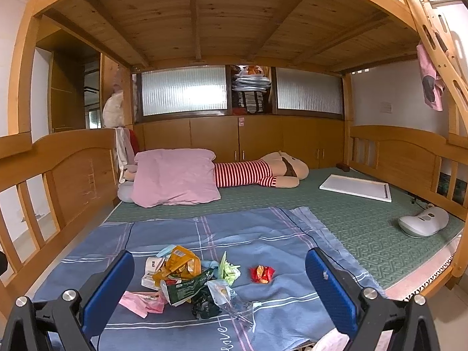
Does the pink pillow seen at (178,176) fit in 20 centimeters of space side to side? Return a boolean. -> False
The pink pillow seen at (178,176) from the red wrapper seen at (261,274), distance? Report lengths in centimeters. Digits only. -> 79.8
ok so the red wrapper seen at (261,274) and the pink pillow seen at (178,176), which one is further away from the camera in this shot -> pink pillow
